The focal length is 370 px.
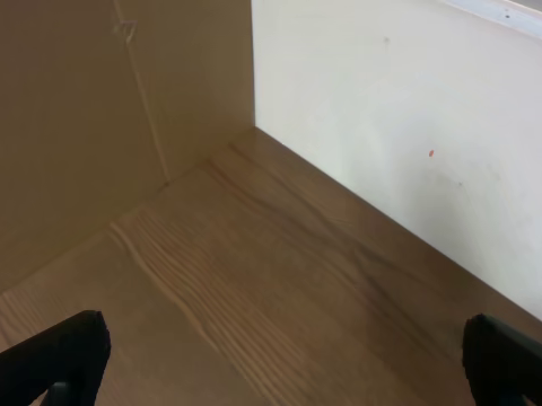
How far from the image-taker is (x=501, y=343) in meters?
0.079

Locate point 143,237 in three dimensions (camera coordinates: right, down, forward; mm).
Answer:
(-211, 57, 618)

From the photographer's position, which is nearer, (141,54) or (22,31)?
(22,31)

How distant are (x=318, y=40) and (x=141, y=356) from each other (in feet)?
1.684

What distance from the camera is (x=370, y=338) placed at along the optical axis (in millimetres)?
513

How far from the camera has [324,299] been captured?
0.551 m

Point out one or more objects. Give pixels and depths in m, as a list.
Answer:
- white wall (463, 147): 0.466 m

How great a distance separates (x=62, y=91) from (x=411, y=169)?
0.485 meters

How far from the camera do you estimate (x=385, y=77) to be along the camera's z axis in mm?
492

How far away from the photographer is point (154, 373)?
1.594 feet

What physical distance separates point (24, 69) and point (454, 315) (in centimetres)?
64.1

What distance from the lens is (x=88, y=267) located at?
1.911 ft

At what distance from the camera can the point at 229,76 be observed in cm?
64.5

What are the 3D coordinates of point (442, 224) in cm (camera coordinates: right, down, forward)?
(27.0, 3.5, 56.7)

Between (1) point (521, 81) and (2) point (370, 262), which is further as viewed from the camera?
(2) point (370, 262)

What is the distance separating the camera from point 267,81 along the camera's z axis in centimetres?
68.0

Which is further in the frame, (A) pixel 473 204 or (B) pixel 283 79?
(B) pixel 283 79

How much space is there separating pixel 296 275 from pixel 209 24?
0.405 m
